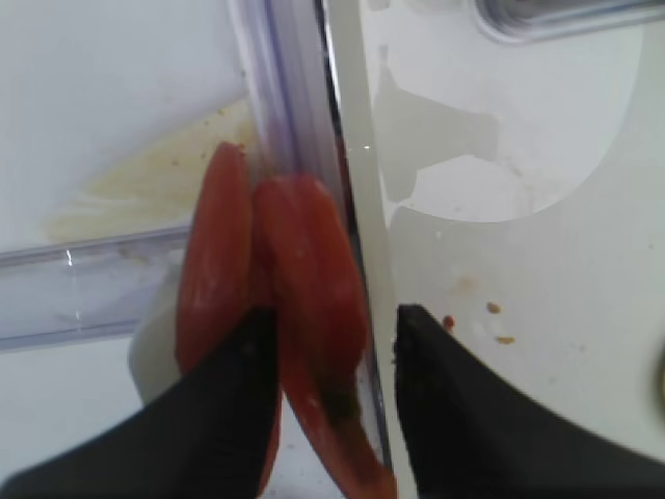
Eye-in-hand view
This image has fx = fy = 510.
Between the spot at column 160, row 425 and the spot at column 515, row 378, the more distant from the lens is the spot at column 515, row 378.
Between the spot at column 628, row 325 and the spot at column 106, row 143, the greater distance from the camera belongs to the spot at column 628, row 325.
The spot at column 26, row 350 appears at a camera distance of 6.9 in.
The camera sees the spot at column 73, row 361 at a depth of 7.0 in.
